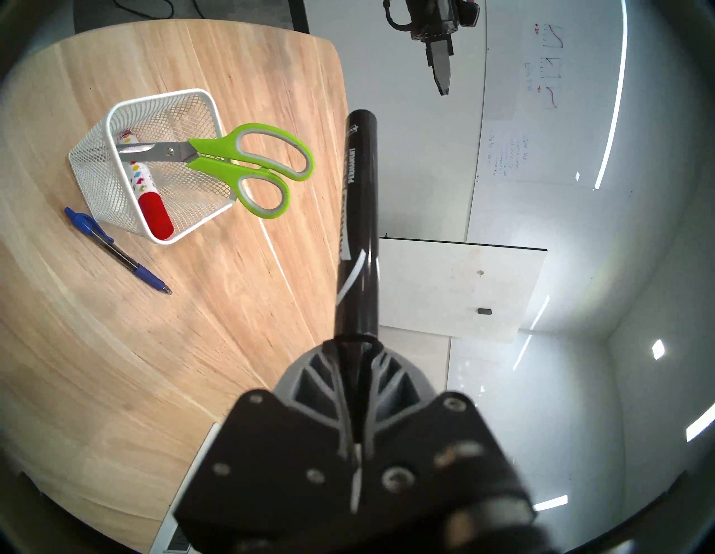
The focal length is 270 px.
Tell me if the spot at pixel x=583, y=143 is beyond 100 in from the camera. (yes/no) No
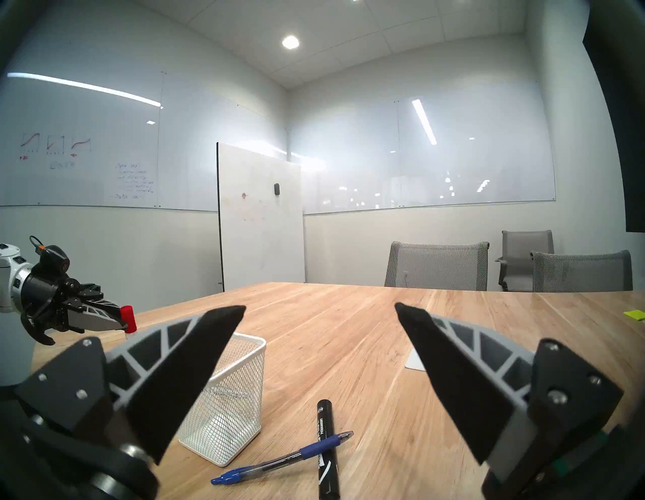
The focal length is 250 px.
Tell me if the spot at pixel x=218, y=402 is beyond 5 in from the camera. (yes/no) Yes
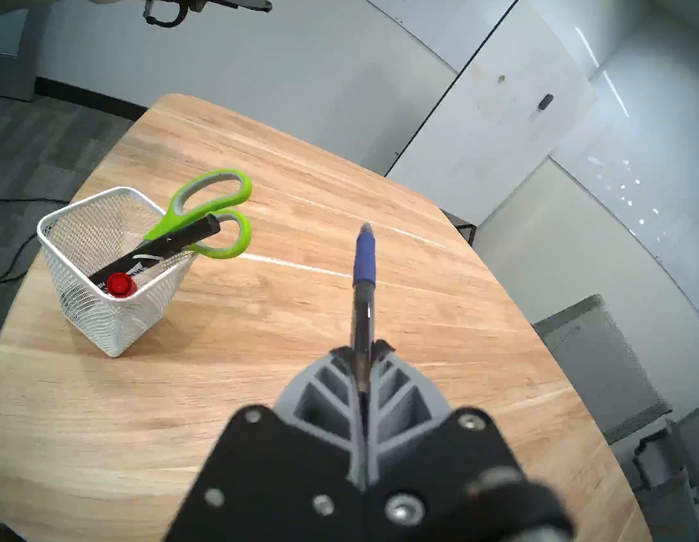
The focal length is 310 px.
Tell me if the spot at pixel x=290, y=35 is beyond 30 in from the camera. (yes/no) Yes
